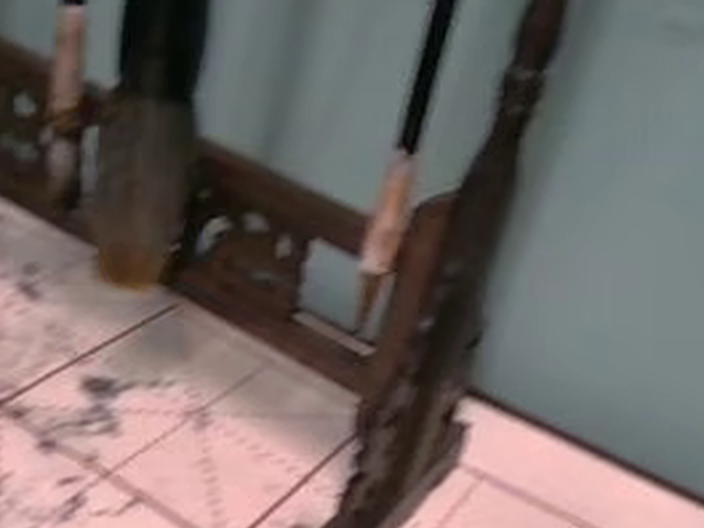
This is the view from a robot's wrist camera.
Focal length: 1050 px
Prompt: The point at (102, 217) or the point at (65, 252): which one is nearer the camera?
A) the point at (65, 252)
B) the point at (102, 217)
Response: B)

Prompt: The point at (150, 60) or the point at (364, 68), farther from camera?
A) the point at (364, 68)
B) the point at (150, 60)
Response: A)

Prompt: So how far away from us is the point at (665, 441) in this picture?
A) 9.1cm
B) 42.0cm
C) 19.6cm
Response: B)

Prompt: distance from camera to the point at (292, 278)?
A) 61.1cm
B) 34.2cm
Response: B)

